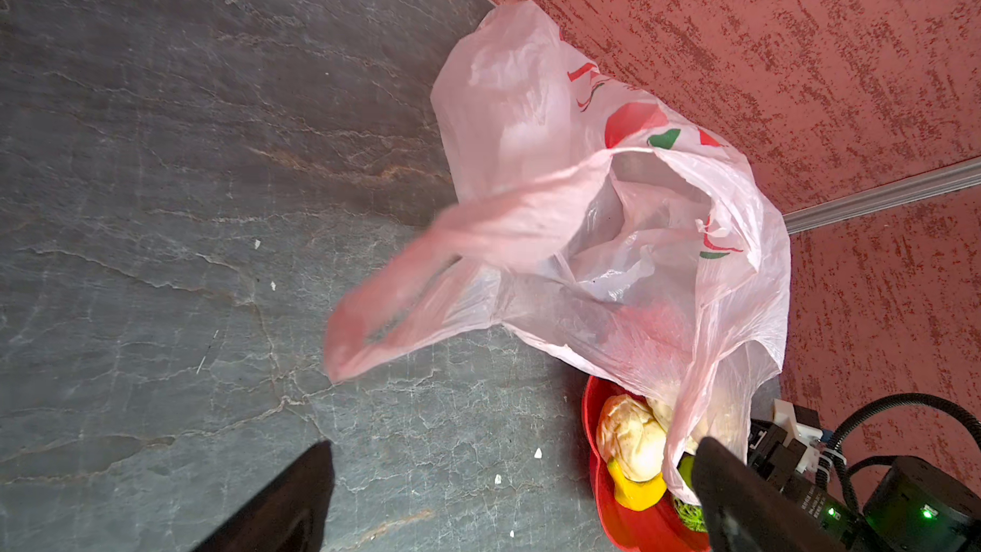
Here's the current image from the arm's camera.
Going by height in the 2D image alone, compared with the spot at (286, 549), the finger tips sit higher.
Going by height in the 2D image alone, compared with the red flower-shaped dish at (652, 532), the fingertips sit higher.
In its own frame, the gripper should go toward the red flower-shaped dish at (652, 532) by 5.7 inches to the right and 12.6 inches down.
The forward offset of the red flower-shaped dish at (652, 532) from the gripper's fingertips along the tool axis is 5.9 inches.
